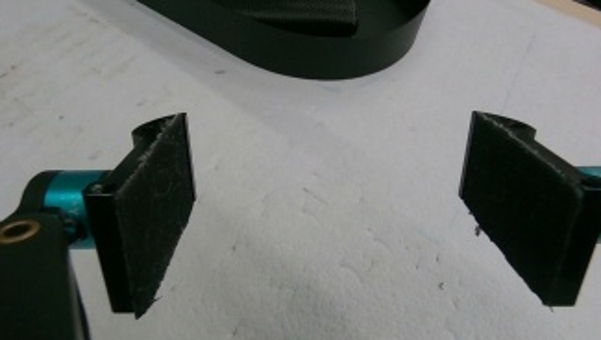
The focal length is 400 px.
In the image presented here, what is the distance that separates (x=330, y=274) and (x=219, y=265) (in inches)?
1.76

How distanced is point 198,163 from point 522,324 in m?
0.153

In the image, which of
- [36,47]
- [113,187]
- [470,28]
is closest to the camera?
[113,187]

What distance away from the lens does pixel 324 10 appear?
0.799 feet

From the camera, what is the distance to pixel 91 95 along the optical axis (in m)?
0.206

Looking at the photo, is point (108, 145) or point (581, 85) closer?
point (108, 145)

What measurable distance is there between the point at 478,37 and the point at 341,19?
0.347 ft

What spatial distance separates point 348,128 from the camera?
0.699 feet

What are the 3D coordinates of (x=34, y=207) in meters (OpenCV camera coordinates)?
(-0.054, 0.008, 0.080)

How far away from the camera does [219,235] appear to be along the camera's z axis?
16.8 centimetres

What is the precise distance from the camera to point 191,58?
0.231 metres

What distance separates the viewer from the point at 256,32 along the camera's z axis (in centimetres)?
21.6

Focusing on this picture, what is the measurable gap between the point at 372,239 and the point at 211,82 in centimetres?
12.2

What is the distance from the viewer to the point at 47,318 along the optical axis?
2.03 inches

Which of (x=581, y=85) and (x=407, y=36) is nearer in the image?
(x=407, y=36)

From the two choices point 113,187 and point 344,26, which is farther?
point 344,26

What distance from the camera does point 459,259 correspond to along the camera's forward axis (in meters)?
0.175

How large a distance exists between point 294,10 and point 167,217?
0.612ft

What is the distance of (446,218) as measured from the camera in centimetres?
18.7

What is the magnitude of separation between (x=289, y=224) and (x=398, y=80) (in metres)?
0.120

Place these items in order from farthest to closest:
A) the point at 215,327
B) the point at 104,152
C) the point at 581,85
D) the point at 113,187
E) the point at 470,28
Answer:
the point at 470,28, the point at 581,85, the point at 104,152, the point at 215,327, the point at 113,187

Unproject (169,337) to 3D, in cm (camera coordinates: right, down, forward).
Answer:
(-4.7, 5.9, 14.3)

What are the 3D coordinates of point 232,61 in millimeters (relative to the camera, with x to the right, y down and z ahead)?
(-40, -63, 233)
